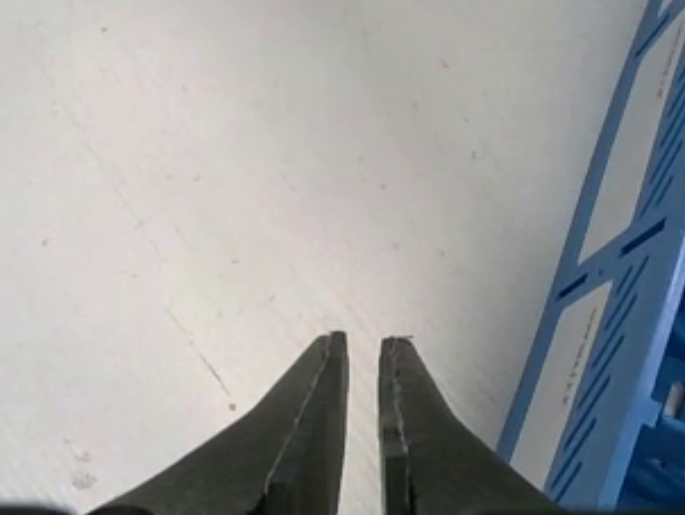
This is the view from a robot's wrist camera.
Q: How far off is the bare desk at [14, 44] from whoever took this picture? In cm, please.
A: The camera is 34.5 centimeters from the bare desk at [14, 44].
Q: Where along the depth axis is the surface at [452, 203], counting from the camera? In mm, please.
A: About 339 millimeters from the camera.
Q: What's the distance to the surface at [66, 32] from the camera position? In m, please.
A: 0.347 meters or so.
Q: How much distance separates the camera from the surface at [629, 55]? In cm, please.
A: 35.8 centimeters, roughly.
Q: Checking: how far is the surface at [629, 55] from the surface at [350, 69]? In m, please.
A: approx 0.115 meters
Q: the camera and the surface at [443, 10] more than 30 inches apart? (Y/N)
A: N
